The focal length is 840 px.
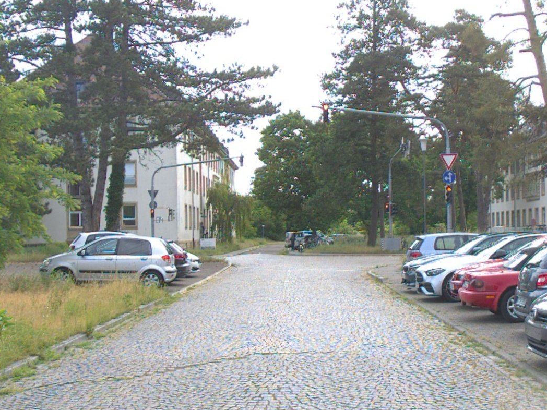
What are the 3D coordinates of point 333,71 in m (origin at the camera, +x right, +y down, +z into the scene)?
(5.03, -10.61, 70.39)

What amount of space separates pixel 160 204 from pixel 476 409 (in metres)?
66.8

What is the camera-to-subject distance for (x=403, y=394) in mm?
7903

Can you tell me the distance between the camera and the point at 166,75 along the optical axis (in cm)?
4307

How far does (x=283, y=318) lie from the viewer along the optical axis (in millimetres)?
14940

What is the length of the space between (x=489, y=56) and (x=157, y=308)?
88.7 ft

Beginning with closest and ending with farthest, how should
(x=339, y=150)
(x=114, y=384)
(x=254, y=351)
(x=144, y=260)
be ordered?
(x=114, y=384) → (x=254, y=351) → (x=144, y=260) → (x=339, y=150)

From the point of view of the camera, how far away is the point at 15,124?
22.1 metres

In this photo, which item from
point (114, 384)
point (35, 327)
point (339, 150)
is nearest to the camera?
point (114, 384)

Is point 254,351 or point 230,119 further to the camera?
point 230,119

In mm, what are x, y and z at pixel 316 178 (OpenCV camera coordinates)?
(4057, -2387, 78825)

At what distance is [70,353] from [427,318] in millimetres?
6717

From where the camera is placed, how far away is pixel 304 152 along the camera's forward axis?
78.9 meters

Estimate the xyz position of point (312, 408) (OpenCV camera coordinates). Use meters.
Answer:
(0.34, 1.68, 7.24)

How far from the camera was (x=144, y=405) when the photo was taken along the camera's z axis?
7632 millimetres

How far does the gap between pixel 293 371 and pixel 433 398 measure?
1.85m

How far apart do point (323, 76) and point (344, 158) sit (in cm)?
734

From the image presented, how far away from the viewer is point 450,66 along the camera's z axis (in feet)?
214

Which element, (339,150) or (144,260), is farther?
(339,150)

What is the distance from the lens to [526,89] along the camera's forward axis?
43661mm

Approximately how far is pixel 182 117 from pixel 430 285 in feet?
84.1

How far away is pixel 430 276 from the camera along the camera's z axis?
62.8ft

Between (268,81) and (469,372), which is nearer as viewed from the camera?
(469,372)
